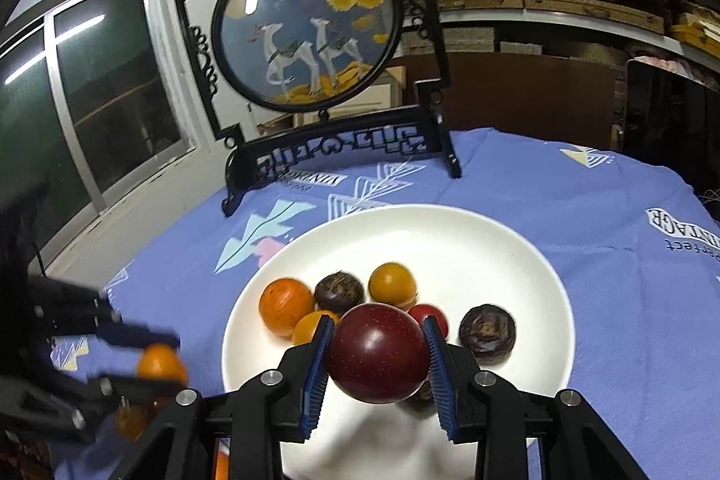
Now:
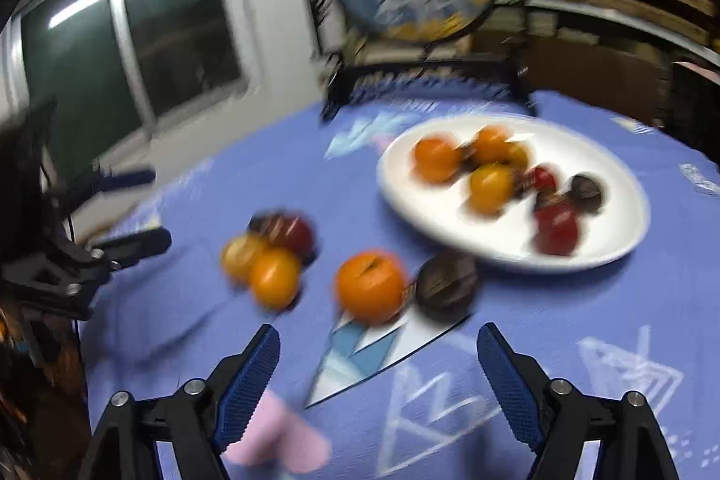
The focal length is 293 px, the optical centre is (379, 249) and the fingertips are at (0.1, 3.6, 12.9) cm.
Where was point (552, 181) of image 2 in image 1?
[439, 327]
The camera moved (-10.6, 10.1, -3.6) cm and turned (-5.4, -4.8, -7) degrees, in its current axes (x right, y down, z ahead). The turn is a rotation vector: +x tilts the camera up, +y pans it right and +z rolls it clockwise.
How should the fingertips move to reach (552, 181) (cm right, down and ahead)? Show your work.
Match in image 1: (439, 327)
Lens distortion: too large to triangulate
Depth by eye ≈ 22.0 cm
Right of the camera ≈ 15.2 cm
Down from the camera ≈ -6.0 cm
From the fingertips = (right, down, depth) − fingertips = (15.2, -6.0, 22.0) − (0.1, 3.6, 12.9) = (15.1, -9.6, 9.1) cm
Between the fingers? no
